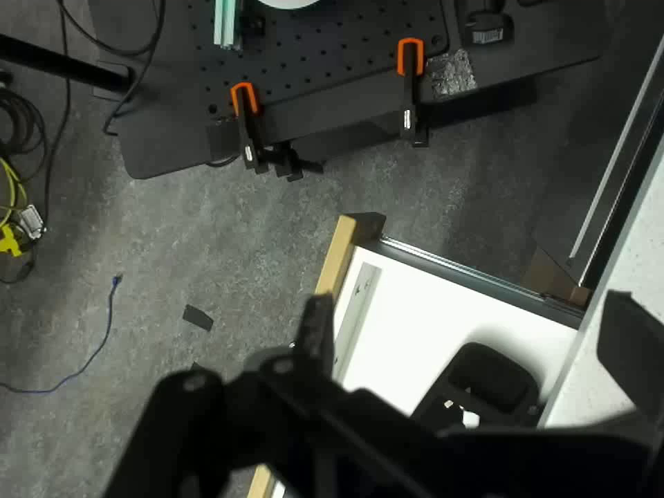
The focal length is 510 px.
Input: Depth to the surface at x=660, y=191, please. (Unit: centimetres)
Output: 38.4 cm, roughly.
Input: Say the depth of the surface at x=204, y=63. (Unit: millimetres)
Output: Approximately 636 mm.
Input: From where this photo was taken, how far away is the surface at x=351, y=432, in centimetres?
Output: 8.7 cm, roughly.
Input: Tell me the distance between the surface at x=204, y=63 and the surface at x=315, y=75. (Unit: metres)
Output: That's roughly 0.147 m.
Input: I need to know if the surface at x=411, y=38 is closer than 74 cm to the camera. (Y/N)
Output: Y
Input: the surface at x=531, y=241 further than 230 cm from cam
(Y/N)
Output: N
